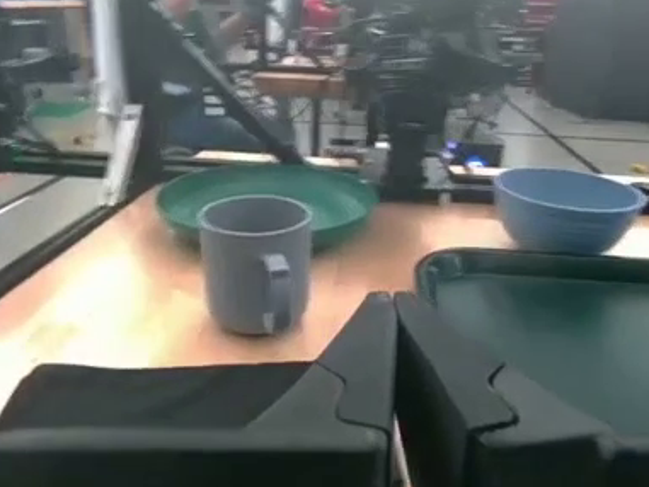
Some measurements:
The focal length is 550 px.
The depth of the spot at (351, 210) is 668 millimetres.
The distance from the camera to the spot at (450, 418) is 64 millimetres.
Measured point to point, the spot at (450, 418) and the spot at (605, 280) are 530 millimetres apart.
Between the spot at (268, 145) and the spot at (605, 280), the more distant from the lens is the spot at (268, 145).
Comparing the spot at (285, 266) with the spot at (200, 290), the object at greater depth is the spot at (200, 290).
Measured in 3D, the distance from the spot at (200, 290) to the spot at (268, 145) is 327 millimetres.
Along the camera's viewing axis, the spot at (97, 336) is 422 millimetres out.
